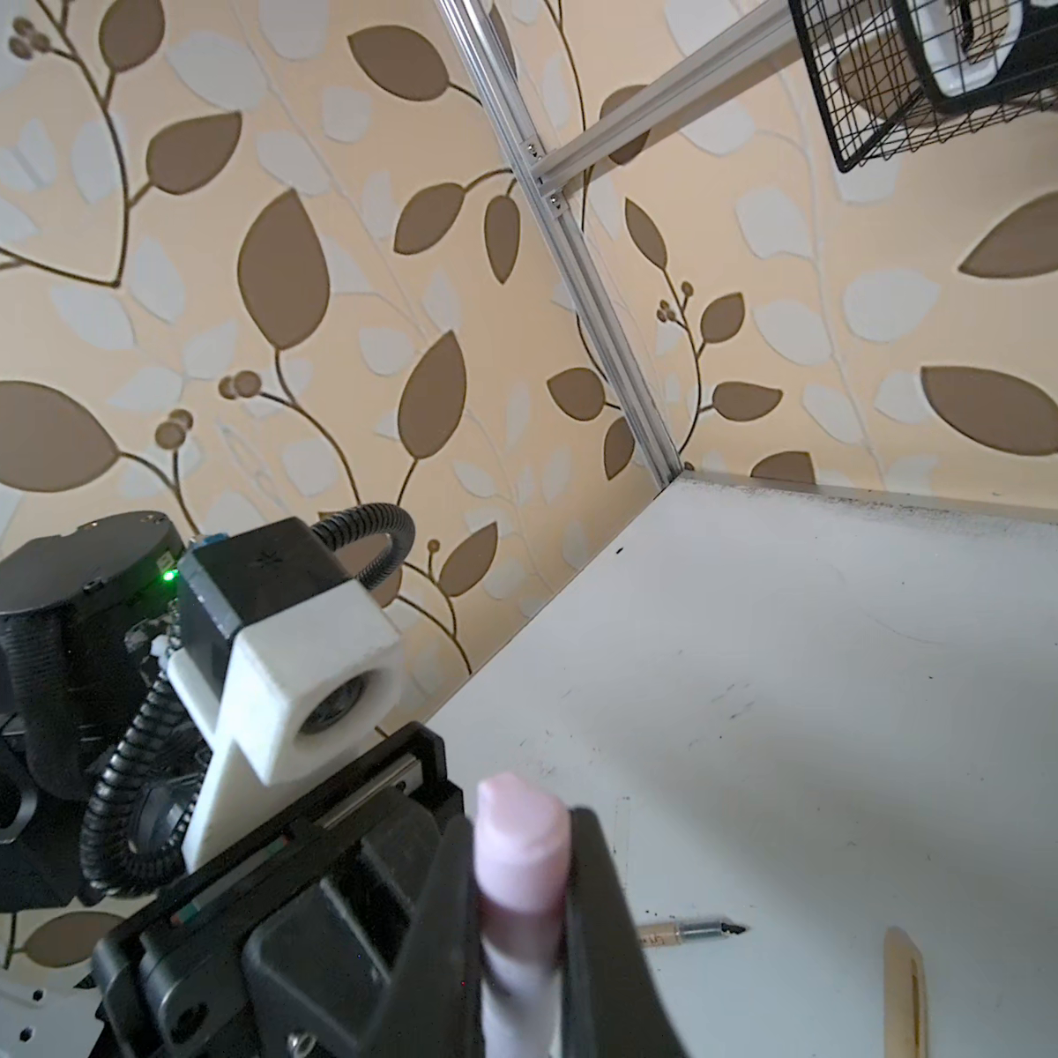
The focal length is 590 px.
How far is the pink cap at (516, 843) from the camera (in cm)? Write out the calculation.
Actual span ≈ 1.3 cm
Edge pixels: (475, 842), (570, 845)
Span in pixels = √((570 - 475)² + (845 - 842)²) = 95 px
Distance from the camera = focal length × actual span / span in pixels = 590 × 1.3 / 95 = 8.1 cm
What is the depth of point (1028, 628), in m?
0.426
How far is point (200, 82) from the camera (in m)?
0.587
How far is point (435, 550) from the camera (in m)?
0.770
